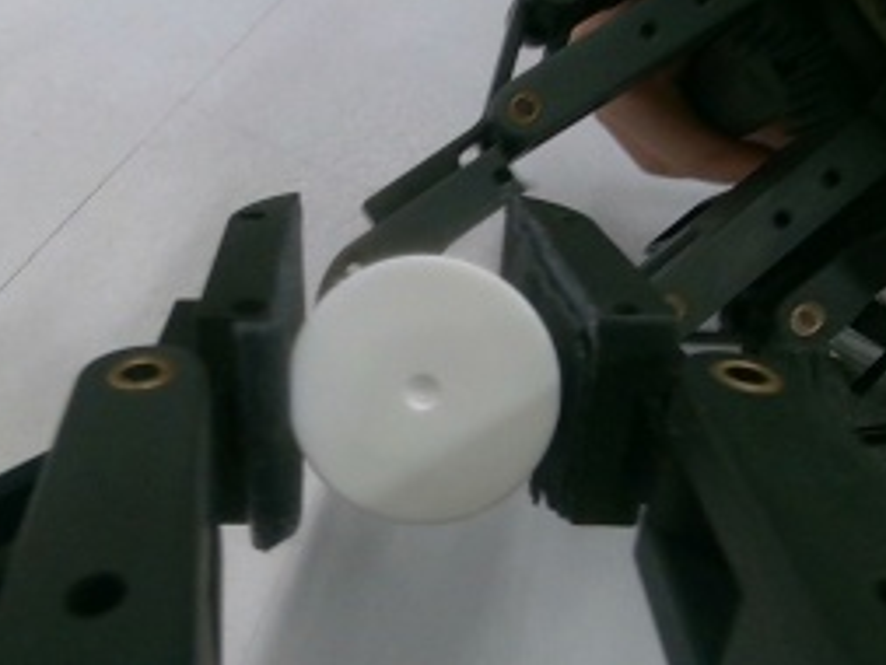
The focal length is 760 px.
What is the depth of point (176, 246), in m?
0.210
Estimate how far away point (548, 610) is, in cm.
17.8
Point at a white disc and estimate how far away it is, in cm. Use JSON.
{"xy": [425, 355], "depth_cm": 8.5}
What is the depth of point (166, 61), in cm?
25.5
